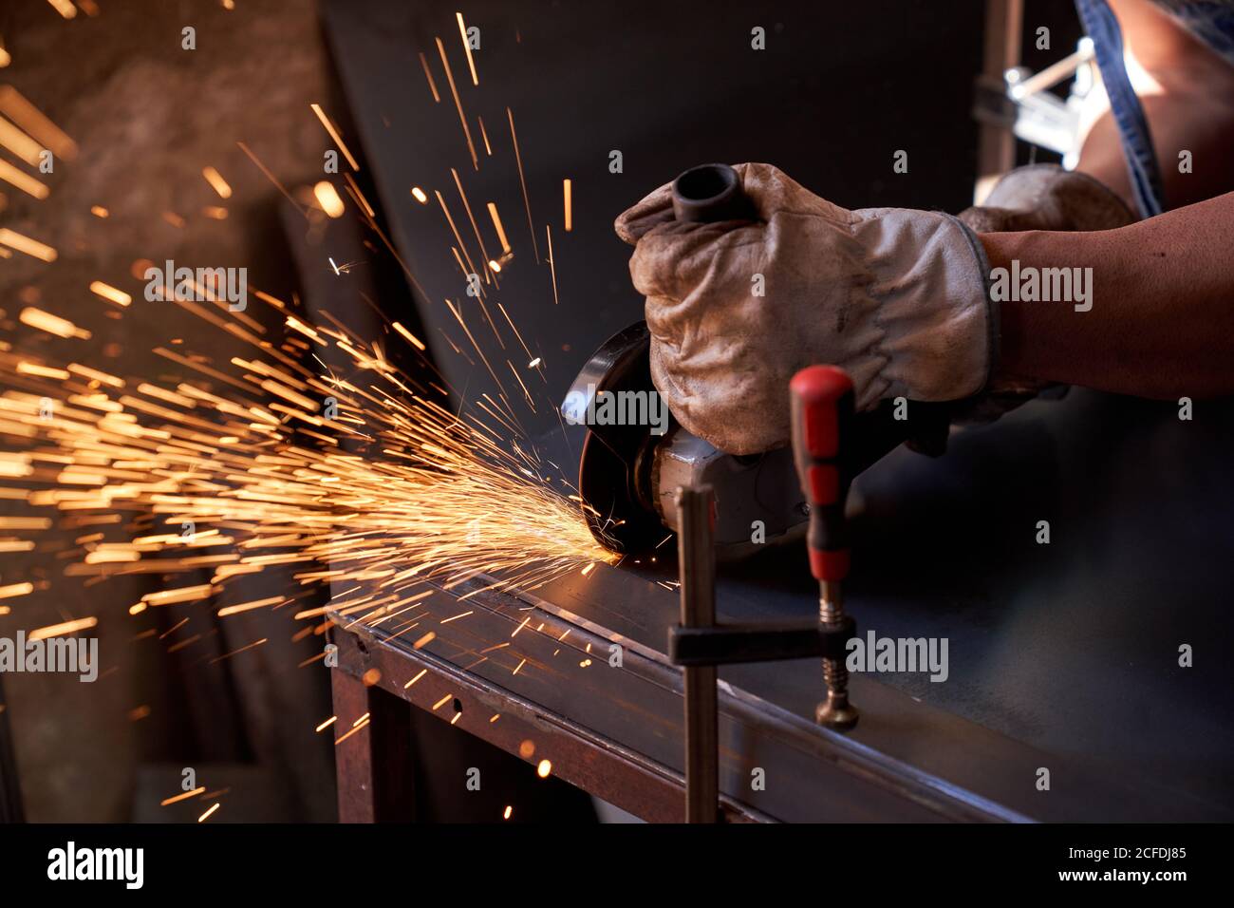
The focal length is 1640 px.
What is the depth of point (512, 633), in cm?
88.5
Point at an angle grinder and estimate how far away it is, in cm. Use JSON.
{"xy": [691, 461], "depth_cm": 87.1}
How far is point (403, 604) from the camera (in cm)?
92.6
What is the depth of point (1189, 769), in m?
0.763
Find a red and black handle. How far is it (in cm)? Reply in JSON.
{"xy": [823, 463], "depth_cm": 73.4}
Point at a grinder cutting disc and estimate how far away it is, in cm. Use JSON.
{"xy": [616, 447], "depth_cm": 89.0}
